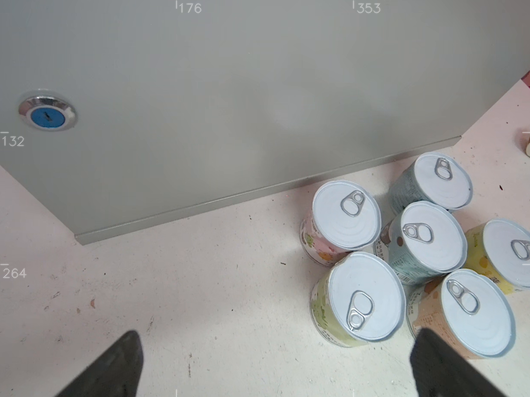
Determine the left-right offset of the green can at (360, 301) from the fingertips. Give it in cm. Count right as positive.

+8

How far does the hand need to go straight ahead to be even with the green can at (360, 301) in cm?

13

